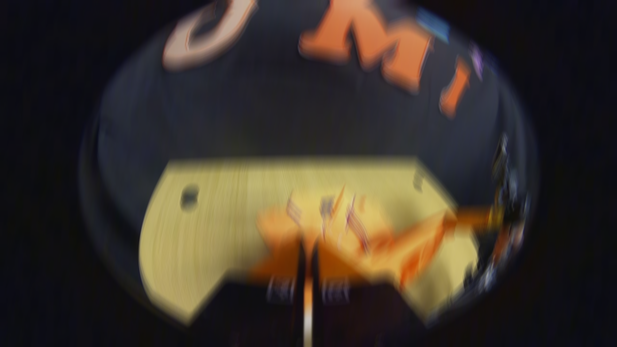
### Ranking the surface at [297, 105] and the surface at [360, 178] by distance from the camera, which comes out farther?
The surface at [360, 178] is further away.

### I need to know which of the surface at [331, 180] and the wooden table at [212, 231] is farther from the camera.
The surface at [331, 180] lies farther out.

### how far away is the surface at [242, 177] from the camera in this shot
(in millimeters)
Estimated at 452 mm.

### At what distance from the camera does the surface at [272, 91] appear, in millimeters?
Maybe 313 mm.

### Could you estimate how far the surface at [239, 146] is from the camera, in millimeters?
429 mm, roughly.

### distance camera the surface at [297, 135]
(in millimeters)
It's 442 mm away.

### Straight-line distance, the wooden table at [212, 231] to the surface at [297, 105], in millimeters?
Around 409 mm.

